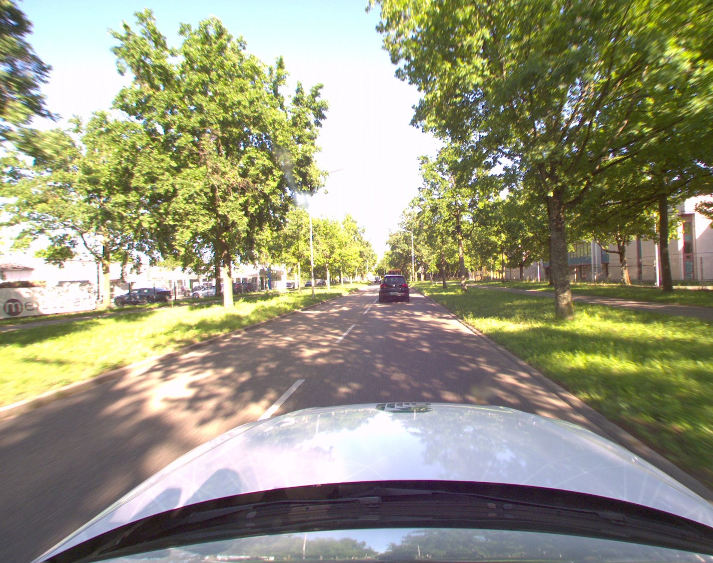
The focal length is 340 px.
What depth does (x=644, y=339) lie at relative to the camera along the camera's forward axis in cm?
582

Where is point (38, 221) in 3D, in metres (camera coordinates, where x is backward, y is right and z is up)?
(-19.70, -16.13, 3.09)

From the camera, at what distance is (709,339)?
5.45 meters

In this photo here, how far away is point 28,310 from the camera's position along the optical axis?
845 inches

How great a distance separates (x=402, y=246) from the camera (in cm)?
5444

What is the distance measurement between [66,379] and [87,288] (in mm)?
23090

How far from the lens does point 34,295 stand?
21747 millimetres

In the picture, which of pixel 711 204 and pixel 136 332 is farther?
pixel 711 204

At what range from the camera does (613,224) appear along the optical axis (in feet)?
55.5

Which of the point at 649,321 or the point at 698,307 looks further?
the point at 698,307

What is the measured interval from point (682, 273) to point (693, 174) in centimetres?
2366

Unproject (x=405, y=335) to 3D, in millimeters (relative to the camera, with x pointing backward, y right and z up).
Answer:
(-8685, 1307, -1368)

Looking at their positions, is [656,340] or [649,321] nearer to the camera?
[656,340]

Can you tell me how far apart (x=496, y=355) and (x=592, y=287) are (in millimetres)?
18950

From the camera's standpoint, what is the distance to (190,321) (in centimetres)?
1325

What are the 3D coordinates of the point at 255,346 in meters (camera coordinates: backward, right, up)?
(-8.58, -2.37, -1.54)

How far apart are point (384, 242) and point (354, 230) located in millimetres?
15960

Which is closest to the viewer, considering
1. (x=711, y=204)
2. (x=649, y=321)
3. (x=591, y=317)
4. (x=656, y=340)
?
(x=656, y=340)

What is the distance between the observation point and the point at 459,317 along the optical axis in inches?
458

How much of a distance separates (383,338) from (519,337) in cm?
319

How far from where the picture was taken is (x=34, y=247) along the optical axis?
19.5 metres

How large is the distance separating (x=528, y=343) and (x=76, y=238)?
1021 inches

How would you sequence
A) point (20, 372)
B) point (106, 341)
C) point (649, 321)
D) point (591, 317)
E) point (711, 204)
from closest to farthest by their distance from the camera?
point (20, 372) < point (649, 321) < point (591, 317) < point (106, 341) < point (711, 204)
